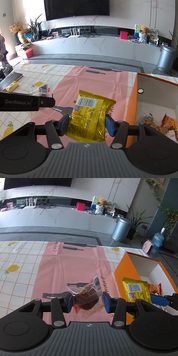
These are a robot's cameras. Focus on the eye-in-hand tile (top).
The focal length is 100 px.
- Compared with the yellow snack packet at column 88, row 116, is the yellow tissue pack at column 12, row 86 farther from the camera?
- yep
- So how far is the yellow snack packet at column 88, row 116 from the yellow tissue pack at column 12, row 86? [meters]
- about 0.499 meters
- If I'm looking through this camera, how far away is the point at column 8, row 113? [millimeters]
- about 322 millimeters
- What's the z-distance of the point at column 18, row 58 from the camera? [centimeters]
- about 203.2 centimeters
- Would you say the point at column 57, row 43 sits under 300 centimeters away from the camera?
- yep
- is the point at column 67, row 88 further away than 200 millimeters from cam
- yep
